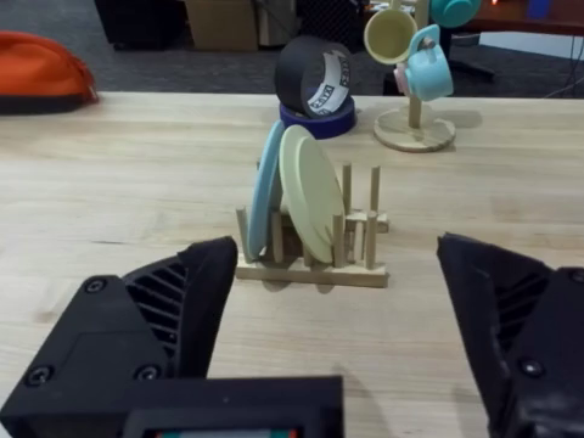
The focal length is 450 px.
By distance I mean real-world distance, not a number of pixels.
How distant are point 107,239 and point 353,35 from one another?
288.0 centimetres

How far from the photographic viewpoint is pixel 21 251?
1.418 feet

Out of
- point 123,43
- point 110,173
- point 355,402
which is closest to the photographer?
point 355,402

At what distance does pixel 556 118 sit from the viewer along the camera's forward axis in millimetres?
549

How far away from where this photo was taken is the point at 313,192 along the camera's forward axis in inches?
13.27

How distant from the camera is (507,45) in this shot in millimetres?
2913

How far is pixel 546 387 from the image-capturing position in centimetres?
9.9

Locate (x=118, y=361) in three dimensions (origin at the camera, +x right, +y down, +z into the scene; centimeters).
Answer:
(-4.4, 3.6, 11.8)

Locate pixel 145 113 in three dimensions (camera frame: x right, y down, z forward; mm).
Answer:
(-199, -144, 629)

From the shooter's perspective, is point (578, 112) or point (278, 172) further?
point (578, 112)

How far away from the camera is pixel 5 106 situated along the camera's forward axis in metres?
0.66

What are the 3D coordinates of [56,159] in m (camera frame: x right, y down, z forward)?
(-0.275, -0.070, 0.550)

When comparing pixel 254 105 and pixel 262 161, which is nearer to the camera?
pixel 262 161

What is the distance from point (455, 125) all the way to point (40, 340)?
1.608 ft

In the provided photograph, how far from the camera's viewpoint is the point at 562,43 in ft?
9.04

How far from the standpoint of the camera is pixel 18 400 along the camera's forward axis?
110 mm

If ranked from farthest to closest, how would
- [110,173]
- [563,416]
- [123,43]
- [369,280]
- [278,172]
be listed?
[123,43] → [110,173] → [369,280] → [278,172] → [563,416]

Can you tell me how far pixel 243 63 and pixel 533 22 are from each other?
2140 millimetres

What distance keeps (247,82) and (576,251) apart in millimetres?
2647

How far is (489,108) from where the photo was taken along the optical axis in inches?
22.82

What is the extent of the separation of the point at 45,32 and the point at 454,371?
14.252 feet

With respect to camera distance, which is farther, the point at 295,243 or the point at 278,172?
the point at 295,243

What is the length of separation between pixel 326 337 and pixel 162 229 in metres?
0.20
